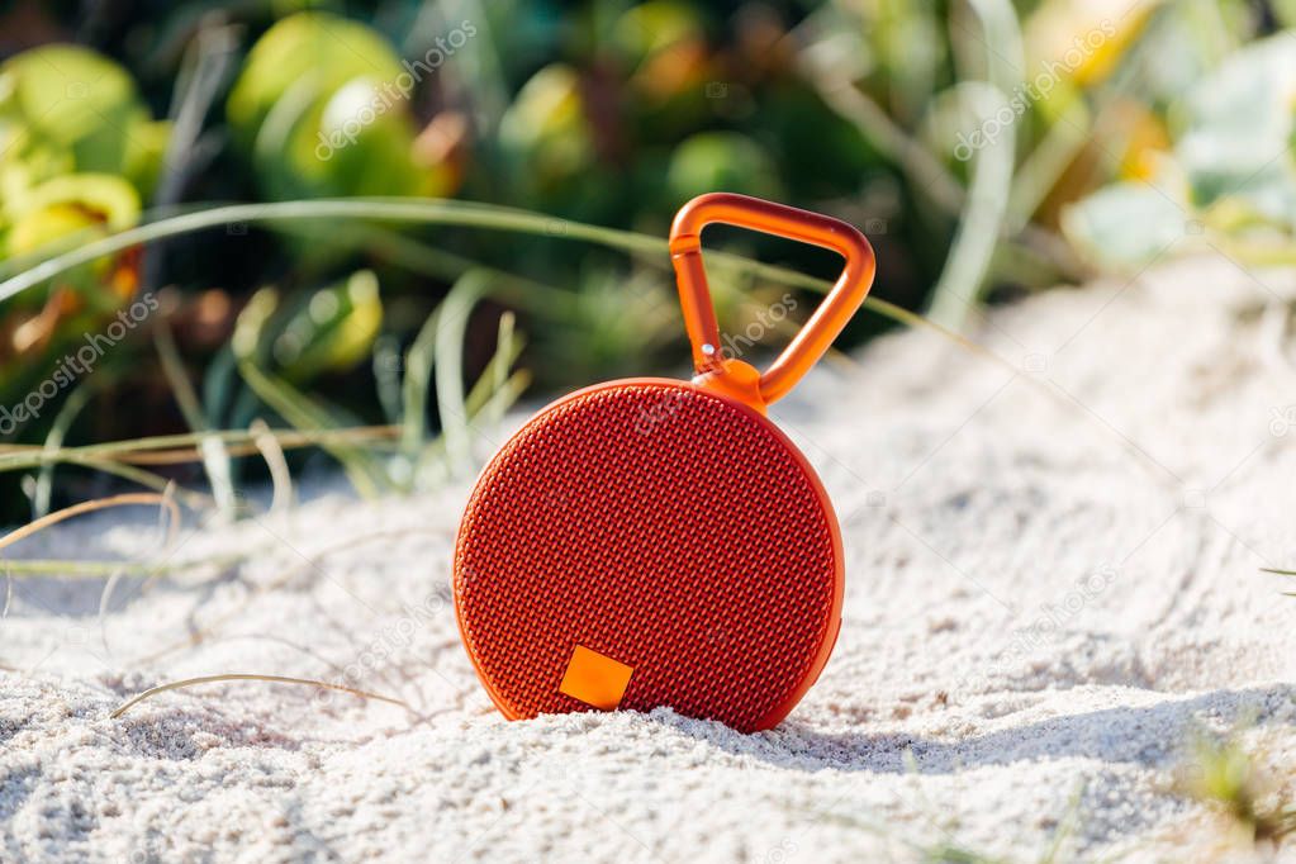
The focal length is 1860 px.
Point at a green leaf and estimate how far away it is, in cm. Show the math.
Pixel: (305, 60)
Endpoints: (226, 105), (379, 36)
Span in pixels = sqrt((379 - 226)^2 + (105 - 36)^2) = 168 px
Physical span ≈ 6.9 cm
Distance from the camera = focal length * physical span / span in pixels = 1860 * 6.9 / 168 = 76.4 cm
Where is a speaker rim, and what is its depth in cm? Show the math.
Pixel: (800, 463)
Endpoints: (465, 506), (843, 575)
Span in pixels = sqrt((843 - 465)^2 + (575 - 506)^2) = 384 px
Physical span ≈ 9.3 cm
Distance from the camera = focal length * physical span / span in pixels = 1860 * 9.3 / 384 = 45.0 cm
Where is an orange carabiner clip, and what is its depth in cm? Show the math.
Pixel: (812, 330)
Endpoints: (748, 402), (777, 205)
Span in pixels = sqrt((777 - 748)^2 + (402 - 205)^2) = 199 px
Physical span ≈ 4.9 cm
Distance from the camera = focal length * physical span / span in pixels = 1860 * 4.9 / 199 = 45.8 cm
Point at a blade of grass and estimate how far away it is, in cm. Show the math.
Pixel: (250, 678)
Endpoints: (110, 713), (406, 703)
Span in pixels = sqrt((406 - 110)^2 + (713 - 703)^2) = 296 px
Physical span ≈ 7.2 cm
Distance from the camera = focal length * physical span / span in pixels = 1860 * 7.2 / 296 = 45.2 cm
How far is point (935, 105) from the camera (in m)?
0.89
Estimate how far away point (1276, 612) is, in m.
0.50
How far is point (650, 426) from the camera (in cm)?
45.4
